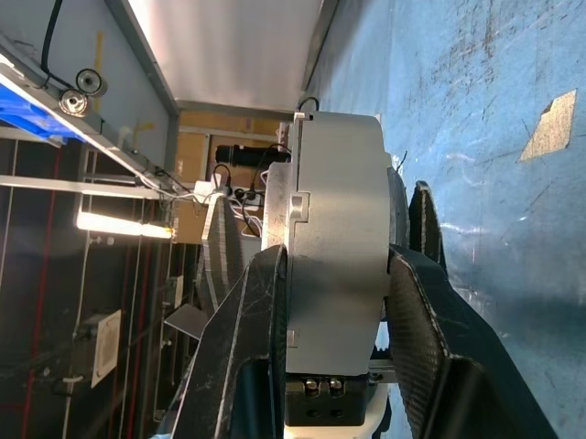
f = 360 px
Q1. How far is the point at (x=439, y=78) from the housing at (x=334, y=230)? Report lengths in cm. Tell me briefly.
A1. Roughly 22.0 centimeters in a straight line.

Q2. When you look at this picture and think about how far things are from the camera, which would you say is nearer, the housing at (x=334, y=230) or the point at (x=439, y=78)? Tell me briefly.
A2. The housing at (x=334, y=230) is nearer.

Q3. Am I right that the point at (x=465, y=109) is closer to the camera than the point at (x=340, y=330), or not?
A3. No

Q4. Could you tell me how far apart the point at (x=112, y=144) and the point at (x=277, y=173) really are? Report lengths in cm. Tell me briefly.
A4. Looks like 62.6 centimeters.

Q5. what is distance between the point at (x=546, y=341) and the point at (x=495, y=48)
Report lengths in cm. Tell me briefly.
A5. About 15.4 centimeters, straight-line.

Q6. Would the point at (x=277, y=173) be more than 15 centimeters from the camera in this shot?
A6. No

